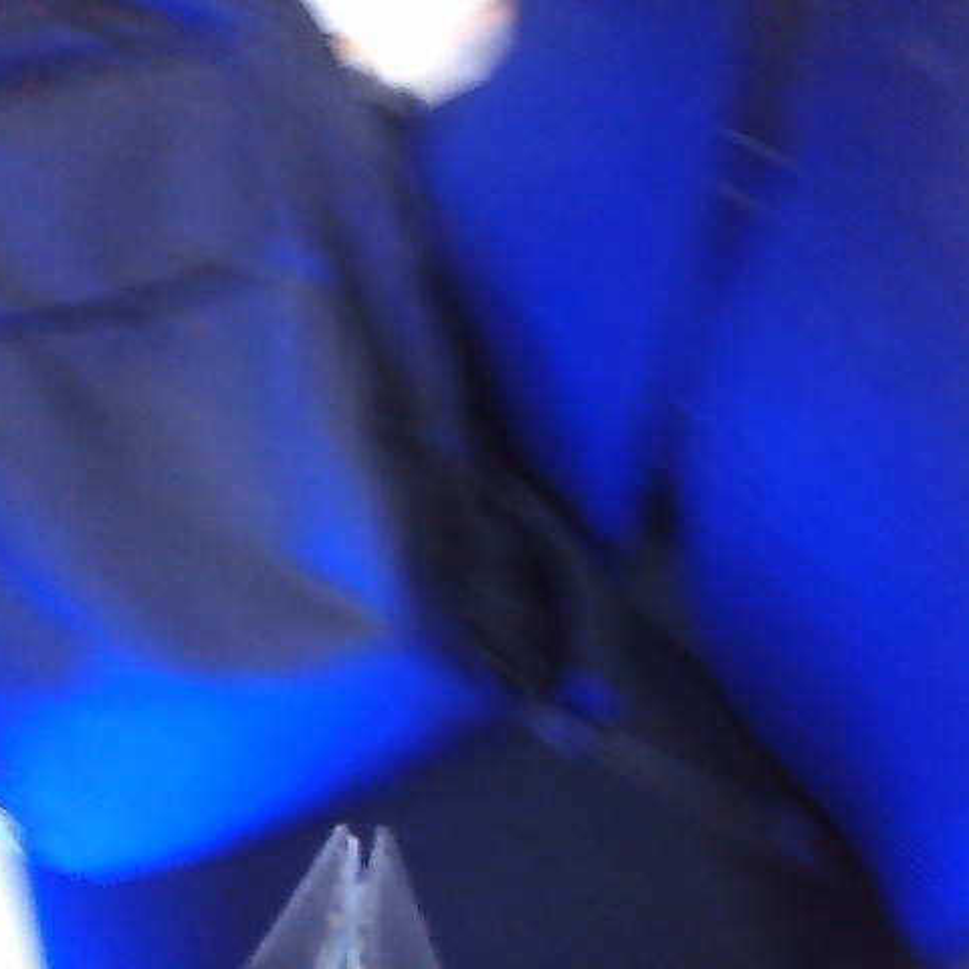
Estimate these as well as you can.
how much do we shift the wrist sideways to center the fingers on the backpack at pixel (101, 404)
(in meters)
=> 0.17m left, roughly.
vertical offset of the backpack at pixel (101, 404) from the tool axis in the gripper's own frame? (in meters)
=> Move the gripper 0.12m down.
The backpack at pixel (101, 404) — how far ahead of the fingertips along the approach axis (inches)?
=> I'd say 13in.
